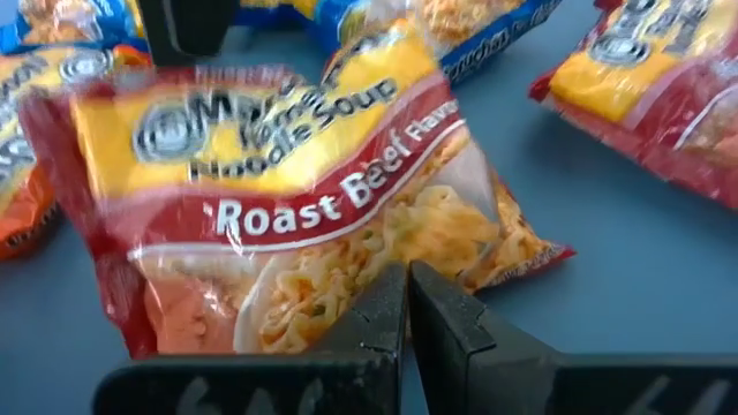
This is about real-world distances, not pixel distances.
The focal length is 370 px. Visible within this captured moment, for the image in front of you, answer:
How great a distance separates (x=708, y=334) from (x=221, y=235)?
5.79 inches

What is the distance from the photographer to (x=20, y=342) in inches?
4.77

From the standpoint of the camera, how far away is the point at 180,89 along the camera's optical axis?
0.392 ft

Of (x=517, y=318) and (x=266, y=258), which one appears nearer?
(x=266, y=258)

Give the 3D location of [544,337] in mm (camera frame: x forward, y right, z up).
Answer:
(116, 54, -40)

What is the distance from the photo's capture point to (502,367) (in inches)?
1.82

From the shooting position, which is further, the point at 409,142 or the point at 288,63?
the point at 288,63

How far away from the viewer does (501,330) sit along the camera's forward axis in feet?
0.214

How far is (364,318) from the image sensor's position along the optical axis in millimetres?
70

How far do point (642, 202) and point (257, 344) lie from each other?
0.151m

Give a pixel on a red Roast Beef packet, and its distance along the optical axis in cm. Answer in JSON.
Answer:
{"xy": [299, 231], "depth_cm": 9.6}

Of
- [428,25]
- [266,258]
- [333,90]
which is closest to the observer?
[266,258]

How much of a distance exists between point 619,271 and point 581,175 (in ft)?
0.150

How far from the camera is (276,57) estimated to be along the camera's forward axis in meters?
0.224

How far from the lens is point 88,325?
0.124 meters

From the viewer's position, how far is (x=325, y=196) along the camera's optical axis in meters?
0.099

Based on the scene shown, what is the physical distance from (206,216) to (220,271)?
0.015 meters

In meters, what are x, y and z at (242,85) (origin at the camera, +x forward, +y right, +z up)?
(0.123, -0.043, 0.041)
